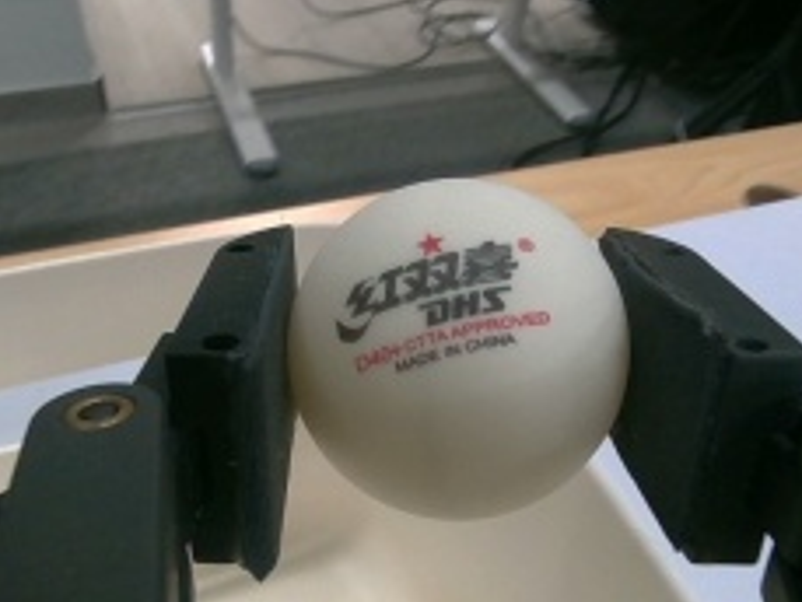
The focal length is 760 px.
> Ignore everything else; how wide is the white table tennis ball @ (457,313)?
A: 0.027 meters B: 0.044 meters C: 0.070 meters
B
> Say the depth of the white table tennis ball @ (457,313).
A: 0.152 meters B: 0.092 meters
B
